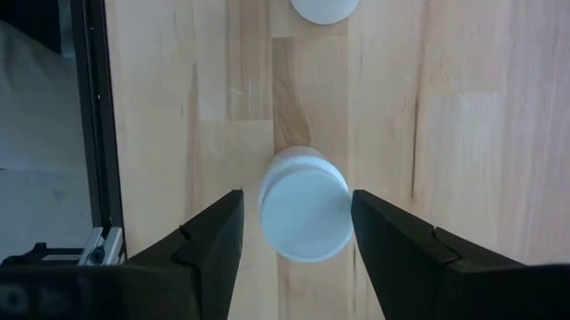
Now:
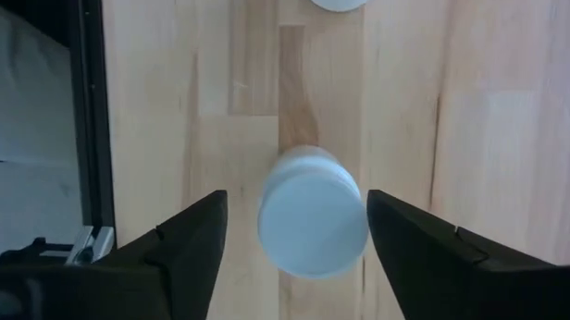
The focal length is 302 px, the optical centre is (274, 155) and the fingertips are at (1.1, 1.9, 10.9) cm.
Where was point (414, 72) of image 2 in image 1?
[394, 77]
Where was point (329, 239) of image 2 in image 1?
[322, 226]
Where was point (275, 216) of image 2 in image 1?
[275, 209]
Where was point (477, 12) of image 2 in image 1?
[448, 22]
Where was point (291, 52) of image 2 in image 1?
[282, 61]
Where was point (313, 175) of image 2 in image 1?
[306, 172]
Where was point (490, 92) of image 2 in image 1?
[462, 94]
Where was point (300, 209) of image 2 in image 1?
[296, 202]
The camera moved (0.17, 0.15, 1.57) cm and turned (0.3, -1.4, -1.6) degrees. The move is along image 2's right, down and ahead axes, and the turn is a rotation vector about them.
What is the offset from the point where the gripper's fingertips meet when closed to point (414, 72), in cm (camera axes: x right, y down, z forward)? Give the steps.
Same point in image 1: (394, 77)
Lens distortion: small
With the camera's turn undone = (394, 77) rotated by (-0.3, 1.4, 1.6) degrees = (405, 81)
Disparity in x = 405 - 414 = -9 px, too small to triangulate
Depth ≈ 15.4 cm
Right of the camera = (x - centre x) * depth / focal length = (414 - 274) * 15.4 / 302 = 7.1 cm
Down from the camera = (y - centre y) * depth / focal length = (72 - 155) * 15.4 / 302 = -4.2 cm
Offset = (right, down, depth) - fingertips = (7.1, -4.2, 15.4) - (1.1, 1.9, 10.9) = (6.0, -6.1, 4.5) cm
Would the fingertips close on that exact spot? no
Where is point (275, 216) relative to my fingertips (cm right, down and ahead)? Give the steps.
Same point in image 1: (275, 209)
Lens distortion: small
With the camera's turn undone = (275, 209) rotated by (-0.3, 1.4, 1.6) degrees = (281, 211)
Disparity in x = 281 - 275 = 6 px, too small to triangulate
Depth ≈ 10.2 cm
Right of the camera = (x - centre x) * depth / focal length = (275 - 274) * 10.2 / 302 = 0.0 cm
Down from the camera = (y - centre y) * depth / focal length = (216 - 155) * 10.2 / 302 = 2.1 cm
Offset = (right, down, depth) - fingertips = (0.0, 2.1, 10.2) - (1.1, 1.9, 10.9) = (-1.1, 0.2, -0.7) cm
Would the fingertips close on that exact spot? yes
